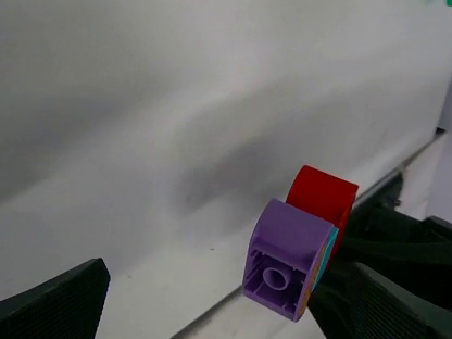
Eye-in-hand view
- Determine whether the purple brick at x=292, y=240 is within 0.023 m of the end-effector fingertips.
A) Yes B) No
- B
